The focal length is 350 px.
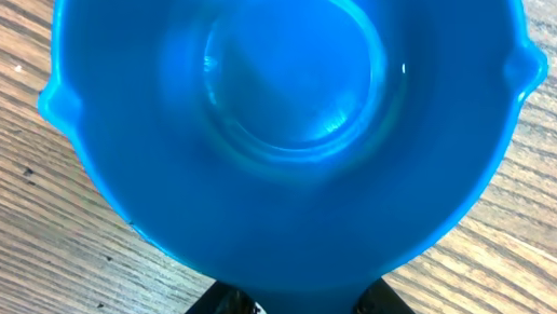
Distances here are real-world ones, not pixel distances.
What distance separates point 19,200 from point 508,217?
17.2 cm

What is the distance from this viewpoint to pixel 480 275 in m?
0.12

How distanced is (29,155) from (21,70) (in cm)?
2.8

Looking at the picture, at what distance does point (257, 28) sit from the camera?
104 mm

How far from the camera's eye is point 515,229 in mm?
118

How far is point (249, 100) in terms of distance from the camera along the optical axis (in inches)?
4.28

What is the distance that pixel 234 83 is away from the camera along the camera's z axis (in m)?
0.11

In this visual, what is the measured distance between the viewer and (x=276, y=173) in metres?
0.10

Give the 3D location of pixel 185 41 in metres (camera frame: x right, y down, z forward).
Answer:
(-0.026, -0.033, 0.101)

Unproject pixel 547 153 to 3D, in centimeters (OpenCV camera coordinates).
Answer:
(9.1, -0.1, 11.0)

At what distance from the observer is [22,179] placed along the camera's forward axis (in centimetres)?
12.8

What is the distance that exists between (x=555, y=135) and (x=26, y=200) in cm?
18.3

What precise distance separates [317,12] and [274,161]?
0.04 meters

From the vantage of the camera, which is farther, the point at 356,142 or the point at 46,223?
the point at 46,223

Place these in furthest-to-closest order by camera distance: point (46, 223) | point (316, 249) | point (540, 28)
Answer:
point (46, 223) > point (540, 28) > point (316, 249)

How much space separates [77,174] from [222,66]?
6.5 cm

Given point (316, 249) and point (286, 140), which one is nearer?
point (316, 249)

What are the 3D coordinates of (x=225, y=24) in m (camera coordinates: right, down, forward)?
(-0.015, -0.039, 0.104)

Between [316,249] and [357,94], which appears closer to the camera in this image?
[316,249]

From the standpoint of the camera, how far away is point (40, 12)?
11.3cm

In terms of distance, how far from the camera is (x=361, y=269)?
0.242 feet

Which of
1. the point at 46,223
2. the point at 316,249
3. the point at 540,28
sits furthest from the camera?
the point at 46,223
